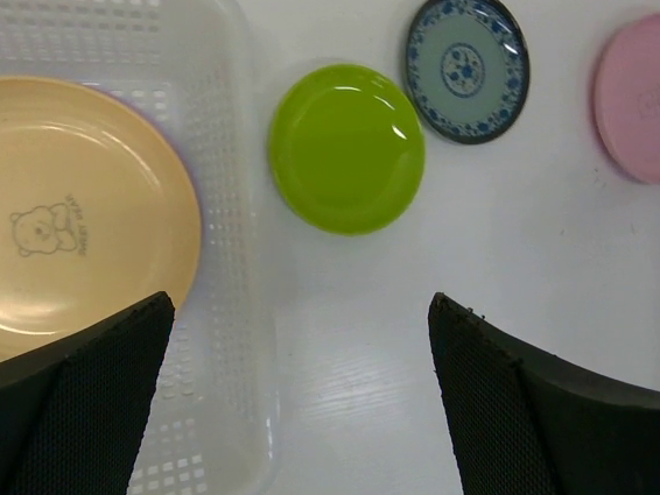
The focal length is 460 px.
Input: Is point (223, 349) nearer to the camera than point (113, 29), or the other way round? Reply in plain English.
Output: In this photo, of point (113, 29) and point (223, 349), the one closer to the camera is point (113, 29).
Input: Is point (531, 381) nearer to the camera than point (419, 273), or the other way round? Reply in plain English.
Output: In this photo, of point (419, 273) and point (531, 381), the one closer to the camera is point (531, 381).
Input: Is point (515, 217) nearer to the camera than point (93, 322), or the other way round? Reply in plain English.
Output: In this photo, of point (93, 322) and point (515, 217), the one closer to the camera is point (93, 322).
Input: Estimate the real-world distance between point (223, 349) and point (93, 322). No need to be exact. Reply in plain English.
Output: As the crow flies, point (223, 349) to point (93, 322) is 9 centimeters.
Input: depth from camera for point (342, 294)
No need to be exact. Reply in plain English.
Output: The range from the camera to point (342, 294) is 43 centimeters.
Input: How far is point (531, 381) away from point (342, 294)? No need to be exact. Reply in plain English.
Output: Point (342, 294) lies at a distance from point (531, 381) of about 35 centimeters.
